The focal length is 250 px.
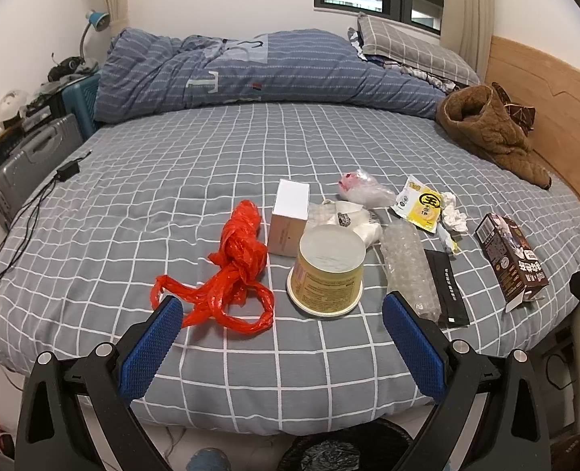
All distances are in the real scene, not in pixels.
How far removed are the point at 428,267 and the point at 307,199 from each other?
0.540 feet

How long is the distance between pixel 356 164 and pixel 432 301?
0.36 metres

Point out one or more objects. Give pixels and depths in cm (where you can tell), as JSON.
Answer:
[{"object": "small white box", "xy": [290, 218], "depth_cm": 27.2}, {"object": "charger cable", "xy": [31, 216]}, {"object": "upturned yellow paper cup", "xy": [329, 274], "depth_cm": 21.5}, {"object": "black sachet", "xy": [447, 288], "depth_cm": 26.3}, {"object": "brown carton", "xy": [511, 262]}, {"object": "bin", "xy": [336, 457]}]

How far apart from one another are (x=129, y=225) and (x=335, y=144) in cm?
49.3

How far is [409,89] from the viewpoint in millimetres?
799

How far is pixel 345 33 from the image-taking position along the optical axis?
3.092 feet

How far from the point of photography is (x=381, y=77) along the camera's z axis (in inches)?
30.72

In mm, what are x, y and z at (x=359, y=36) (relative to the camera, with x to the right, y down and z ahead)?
(359, -985, 900)

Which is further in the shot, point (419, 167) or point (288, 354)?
point (419, 167)

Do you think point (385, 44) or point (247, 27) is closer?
point (385, 44)

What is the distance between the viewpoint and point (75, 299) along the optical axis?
0.729ft

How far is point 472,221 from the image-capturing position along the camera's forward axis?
38.1cm

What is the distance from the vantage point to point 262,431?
196 mm

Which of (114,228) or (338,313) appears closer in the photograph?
(338,313)

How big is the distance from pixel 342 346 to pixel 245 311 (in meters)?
0.11

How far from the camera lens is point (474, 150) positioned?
2.066 feet

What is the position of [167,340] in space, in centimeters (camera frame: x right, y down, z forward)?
(-5.2, 4.6, 9.0)

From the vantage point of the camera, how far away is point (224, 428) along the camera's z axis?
0.639 ft
